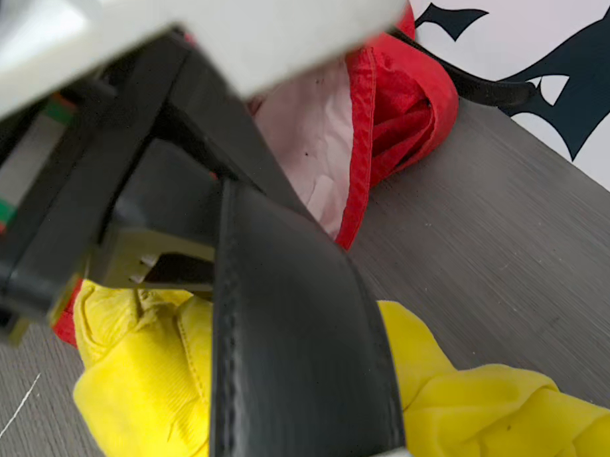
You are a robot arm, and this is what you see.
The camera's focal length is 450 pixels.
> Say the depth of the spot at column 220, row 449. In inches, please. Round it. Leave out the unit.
3
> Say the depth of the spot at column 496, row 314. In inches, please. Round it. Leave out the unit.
15
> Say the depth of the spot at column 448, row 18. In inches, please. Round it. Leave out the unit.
25
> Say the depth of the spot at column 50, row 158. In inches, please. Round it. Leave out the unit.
4
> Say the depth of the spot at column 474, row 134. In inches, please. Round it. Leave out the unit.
22
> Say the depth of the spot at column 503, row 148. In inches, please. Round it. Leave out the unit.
21
